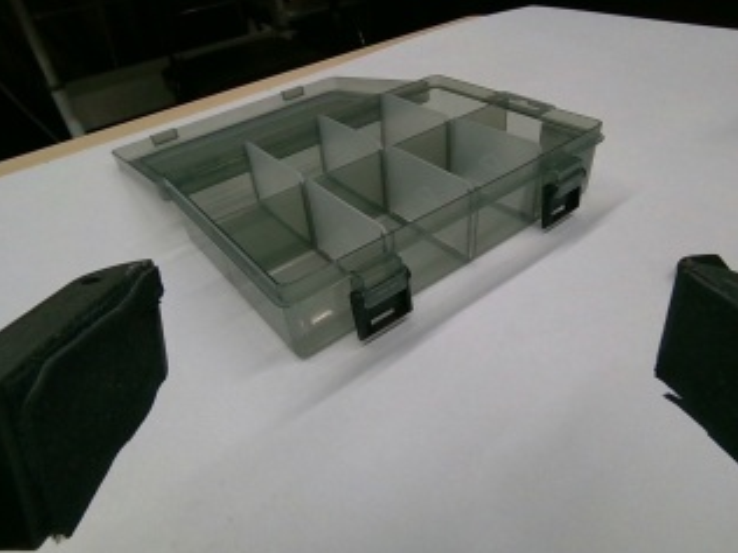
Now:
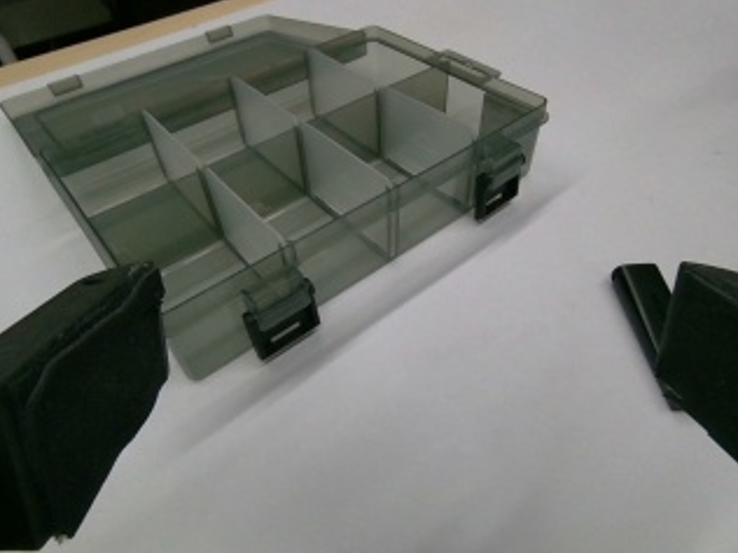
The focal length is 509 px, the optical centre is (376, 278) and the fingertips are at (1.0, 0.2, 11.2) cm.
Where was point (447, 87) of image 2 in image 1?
[506, 121]
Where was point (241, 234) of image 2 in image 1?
[337, 237]
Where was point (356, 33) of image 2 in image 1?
[418, 83]
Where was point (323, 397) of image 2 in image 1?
[420, 371]
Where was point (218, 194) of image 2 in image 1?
[318, 203]
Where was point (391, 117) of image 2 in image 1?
[460, 144]
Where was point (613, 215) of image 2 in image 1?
[670, 221]
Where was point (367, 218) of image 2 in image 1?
[450, 217]
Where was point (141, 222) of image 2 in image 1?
[247, 235]
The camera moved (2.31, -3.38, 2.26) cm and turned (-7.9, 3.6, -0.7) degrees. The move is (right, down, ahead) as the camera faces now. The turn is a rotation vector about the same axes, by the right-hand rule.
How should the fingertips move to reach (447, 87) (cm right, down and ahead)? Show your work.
In image 1: (506, 121)
Lens distortion: small
Without the rotation = (506, 121) rotated by (7.9, -3.6, 0.7) degrees = (481, 45)
Shift in y = 45 − 87 = -42 px
Pixels from centre = 45 − 278 = -233 px
Depth = (focal length × move down − pixels from centre × move ahead) ÷ shift = (509 × (-3.38) − (-233) × 2.26) ÷ (-42) = (-1720.42 − (-526.58)) ÷ (-42) = -1193.84 ÷ (-42) = 28.4 cm
Right of the camera = (x − centre x) × depth ÷ focal length = (447 − 376) × 28.4 ÷ 509 = 4.0 cm
Down from the camera = (y − centre y) × depth ÷ focal length = (87 − 278) × 28.4 ÷ 509 = -10.7 cm
Offset = (right, down, depth) − fingertips = (4.0, -10.7, 28.4) − (1.0, 0.2, 11.2) = (3.0, -10.9, 17.2) cm
Would the fingertips close on that exact spot? no
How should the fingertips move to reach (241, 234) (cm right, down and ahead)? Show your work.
In image 1: (337, 237)
Lens distortion: small
Without the rotation = (337, 237) rotated by (7.9, -3.6, 0.7) degrees = (304, 164)
Shift in y = 164 − 234 = -70 px
Pixels from centre = 164 − 278 = -114 px
Depth = (focal length × move down − pixels from centre × move ahead) ÷ shift = (509 × (-3.38) − (-114) × 2.26) ÷ (-70) = (-1720.42 − (-257.64)) ÷ (-70) = -1462.78 ÷ (-70) = 20.9 cm
Right of the camera = (x − centre x) × depth ÷ focal length = (241 − 376) × 20.9 ÷ 509 = -5.5 cm
Down from the camera = (y − centre y) × depth ÷ focal length = (234 − 278) × 20.9 ÷ 509 = -1.8 cm
Offset = (right, down, depth) − fingertips = (-5.5, -1.8, 20.9) − (1.0, 0.2, 11.2) = (-6.5, -2.0, 9.7) cm
Would the fingertips close on that exact spot? no
